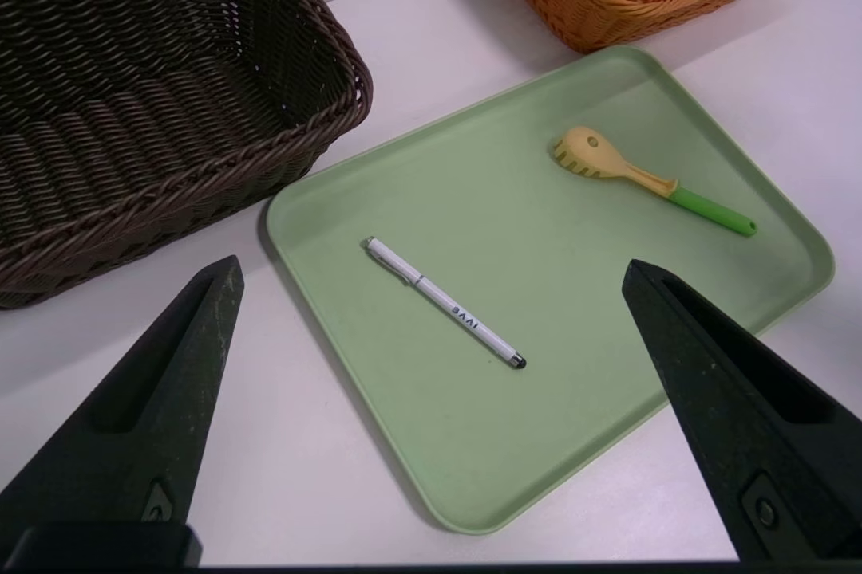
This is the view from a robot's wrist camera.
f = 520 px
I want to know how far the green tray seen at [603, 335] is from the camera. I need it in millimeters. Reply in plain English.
Looking through the camera, the green tray seen at [603, 335] is about 368 millimetres away.
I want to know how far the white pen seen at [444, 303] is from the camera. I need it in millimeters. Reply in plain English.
Looking through the camera, the white pen seen at [444, 303] is about 358 millimetres away.
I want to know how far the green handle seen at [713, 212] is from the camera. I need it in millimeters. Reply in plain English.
Looking through the camera, the green handle seen at [713, 212] is about 408 millimetres away.
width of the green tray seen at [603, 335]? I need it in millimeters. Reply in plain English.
The green tray seen at [603, 335] measures 272 millimetres across.
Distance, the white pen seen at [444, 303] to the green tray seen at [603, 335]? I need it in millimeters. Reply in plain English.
The white pen seen at [444, 303] and the green tray seen at [603, 335] sit about 118 millimetres from each other.
